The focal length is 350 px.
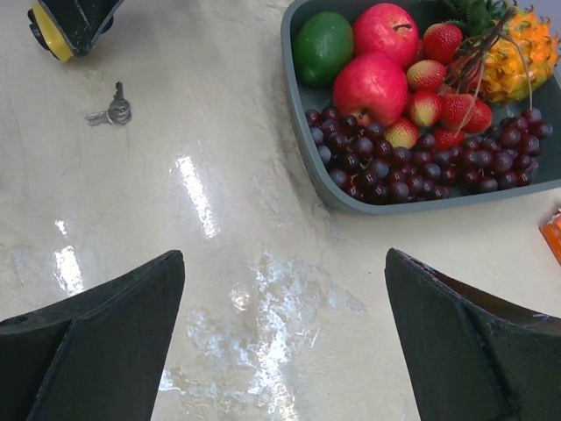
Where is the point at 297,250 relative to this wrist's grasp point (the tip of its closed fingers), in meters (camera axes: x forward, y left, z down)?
(0.200, -0.012, 0.017)

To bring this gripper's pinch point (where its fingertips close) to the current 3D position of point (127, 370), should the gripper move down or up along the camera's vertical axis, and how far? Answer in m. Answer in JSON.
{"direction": "down", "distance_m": 0.026}

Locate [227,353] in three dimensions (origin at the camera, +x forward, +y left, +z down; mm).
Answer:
(307, 54, 123)

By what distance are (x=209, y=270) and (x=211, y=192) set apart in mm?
78

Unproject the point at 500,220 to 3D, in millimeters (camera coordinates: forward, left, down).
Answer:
(422, -262, 6)

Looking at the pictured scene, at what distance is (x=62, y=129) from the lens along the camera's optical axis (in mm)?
327

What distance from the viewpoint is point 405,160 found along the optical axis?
1.125 feet

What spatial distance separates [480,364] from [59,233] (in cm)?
33.3

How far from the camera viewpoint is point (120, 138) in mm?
338

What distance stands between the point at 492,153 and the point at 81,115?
0.434 m

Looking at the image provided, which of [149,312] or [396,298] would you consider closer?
[149,312]

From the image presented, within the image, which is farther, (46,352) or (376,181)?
(376,181)

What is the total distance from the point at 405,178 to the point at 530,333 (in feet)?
0.971

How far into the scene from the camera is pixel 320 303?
34.0 cm

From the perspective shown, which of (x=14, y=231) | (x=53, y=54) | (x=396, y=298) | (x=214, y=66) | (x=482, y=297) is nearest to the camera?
(x=482, y=297)

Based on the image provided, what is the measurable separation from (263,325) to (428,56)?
336 mm

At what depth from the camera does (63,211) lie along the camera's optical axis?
307 millimetres

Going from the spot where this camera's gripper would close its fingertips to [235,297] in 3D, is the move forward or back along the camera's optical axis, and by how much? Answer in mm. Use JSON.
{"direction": "forward", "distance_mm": 173}

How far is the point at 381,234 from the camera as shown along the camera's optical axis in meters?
0.377

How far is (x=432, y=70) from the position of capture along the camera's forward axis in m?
0.366

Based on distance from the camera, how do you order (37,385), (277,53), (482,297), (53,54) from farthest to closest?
1. (277,53)
2. (53,54)
3. (482,297)
4. (37,385)

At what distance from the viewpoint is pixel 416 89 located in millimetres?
376

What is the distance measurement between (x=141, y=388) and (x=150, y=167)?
0.267 m

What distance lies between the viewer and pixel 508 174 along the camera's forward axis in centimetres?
37.8

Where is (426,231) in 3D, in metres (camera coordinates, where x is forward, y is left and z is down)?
(0.392, -0.158, 0.018)

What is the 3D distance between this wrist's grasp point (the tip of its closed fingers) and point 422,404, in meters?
0.074

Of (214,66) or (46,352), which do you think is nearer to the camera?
(46,352)
